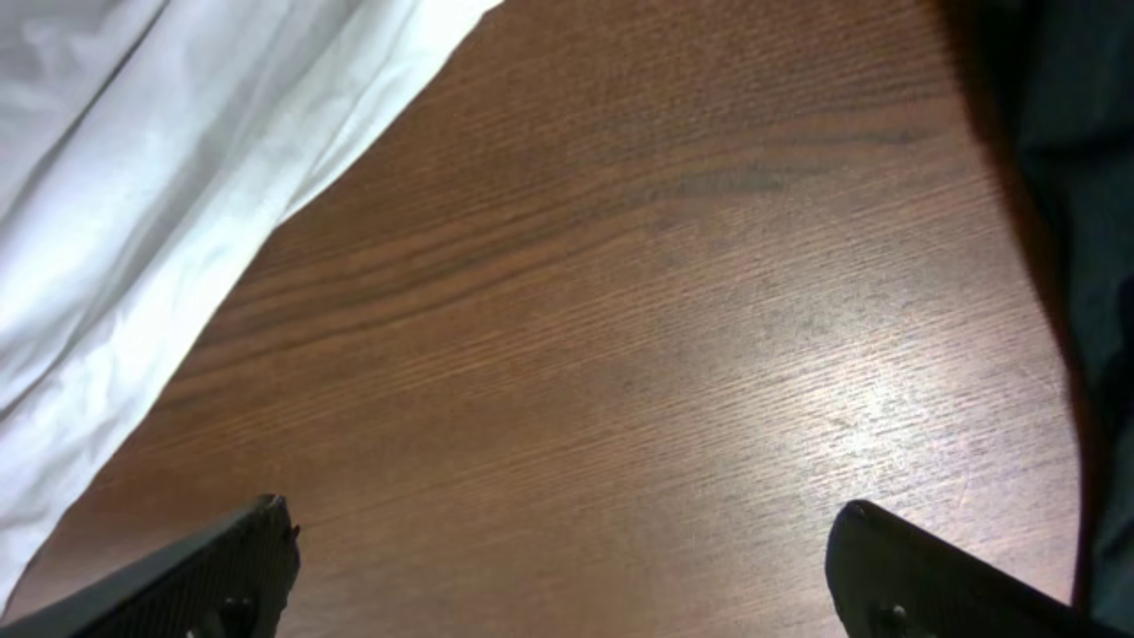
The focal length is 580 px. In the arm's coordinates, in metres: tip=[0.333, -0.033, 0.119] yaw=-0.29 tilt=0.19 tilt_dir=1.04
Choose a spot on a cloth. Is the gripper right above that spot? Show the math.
Cloth: pixel (1056, 43)
Where the gripper would land: (548, 326)
Gap right in the image ~ 0.163 m
Gap up in the image ~ 0.098 m
Image right, in the arm's axes = (cos(yaw), sin(yaw)) = (cos(-0.29), sin(-0.29)) = (0.958, -0.286)
Image up, in the arm's axes = (-sin(yaw), cos(yaw)) = (0.286, 0.958)
Move = gap right * image right + gap up * image up = 0.163 * (0.958, -0.286) + 0.098 * (0.286, 0.958) = (0.184, 0.047) m
New position = tip + move = (0.333, -0.033) + (0.184, 0.047) = (0.517, 0.014) m
Distance to move = sqrt(0.184**2 + 0.047**2) = 0.190 m
Lined up (within 0.02 m)? 0.190 >= 0.02, so no
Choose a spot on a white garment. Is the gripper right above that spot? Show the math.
White garment: pixel (195, 107)
Where the gripper would land: (548, 326)
Gap right in the image ~ -0.121 m
Gap up in the image ~ 0.079 m
Image right, in the arm's axes = (cos(yaw), sin(yaw)) = (cos(-0.29), sin(-0.29)) = (0.958, -0.286)
Image up, in the arm's axes = (-sin(yaw), cos(yaw)) = (0.286, 0.958)
Move = gap right * image right + gap up * image up = -0.121 * (0.958, -0.286) + 0.079 * (0.286, 0.958) = (-0.093, 0.110) m
New position = tip + move = (0.333, -0.033) + (-0.093, 0.110) = (0.240, 0.077) m
Distance to move = sqrt((-0.093)**2 + 0.110**2) = 0.144 m
Lined up (within 0.02 m)? 0.144 >= 0.02, so no
